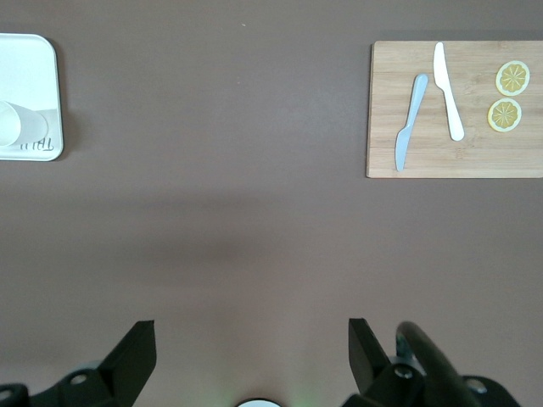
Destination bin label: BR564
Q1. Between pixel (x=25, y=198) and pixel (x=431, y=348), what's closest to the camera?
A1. pixel (x=431, y=348)

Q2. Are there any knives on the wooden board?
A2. Yes, there are

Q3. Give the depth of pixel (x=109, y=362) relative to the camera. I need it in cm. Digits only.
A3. 11.5

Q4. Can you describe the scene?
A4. A plain grey-brown surface is seen from above, with a wooden board holding two knives and two lemon slices at the upper right. A white tray with a whitish cup on it sits at the upper left. Black gripper parts reach in along the bottom edge.

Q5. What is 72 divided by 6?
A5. It's 12

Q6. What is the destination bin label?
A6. The destination bin label is BR564.

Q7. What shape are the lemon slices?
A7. Round, like flat discs

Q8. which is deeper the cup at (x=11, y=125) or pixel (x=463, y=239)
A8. pixel (x=463, y=239)

